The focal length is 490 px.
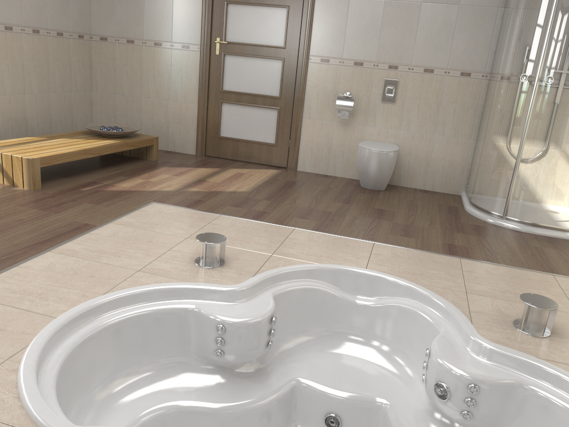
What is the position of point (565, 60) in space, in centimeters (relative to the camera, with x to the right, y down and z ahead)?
(183, -99, 320)

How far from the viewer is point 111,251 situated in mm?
2485

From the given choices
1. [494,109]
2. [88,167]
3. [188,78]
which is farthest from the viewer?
[188,78]

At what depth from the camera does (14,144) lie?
11.9ft

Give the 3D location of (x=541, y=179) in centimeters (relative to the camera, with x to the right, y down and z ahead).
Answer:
(178, -23, 342)

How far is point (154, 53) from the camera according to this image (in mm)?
4860

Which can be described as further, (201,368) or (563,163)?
(563,163)

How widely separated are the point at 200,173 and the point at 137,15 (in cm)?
180

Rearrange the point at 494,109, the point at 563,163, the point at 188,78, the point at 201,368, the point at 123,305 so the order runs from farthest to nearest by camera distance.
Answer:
the point at 188,78, the point at 494,109, the point at 563,163, the point at 201,368, the point at 123,305

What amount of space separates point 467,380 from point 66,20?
15.1 feet

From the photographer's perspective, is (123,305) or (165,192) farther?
(165,192)

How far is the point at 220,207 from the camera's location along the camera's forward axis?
11.1ft

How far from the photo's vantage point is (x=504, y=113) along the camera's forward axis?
355 cm

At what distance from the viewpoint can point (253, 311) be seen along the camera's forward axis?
6.99ft

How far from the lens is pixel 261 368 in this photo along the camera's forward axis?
89.7 inches

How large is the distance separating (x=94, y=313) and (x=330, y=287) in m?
1.14

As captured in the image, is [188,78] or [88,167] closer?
[88,167]

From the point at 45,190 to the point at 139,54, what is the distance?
6.90ft

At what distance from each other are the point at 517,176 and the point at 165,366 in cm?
272

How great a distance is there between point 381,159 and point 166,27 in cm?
247

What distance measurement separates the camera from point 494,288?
2499 mm

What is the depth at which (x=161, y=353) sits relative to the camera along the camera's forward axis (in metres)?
2.15

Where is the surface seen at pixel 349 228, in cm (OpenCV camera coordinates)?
(43, 10, 321)
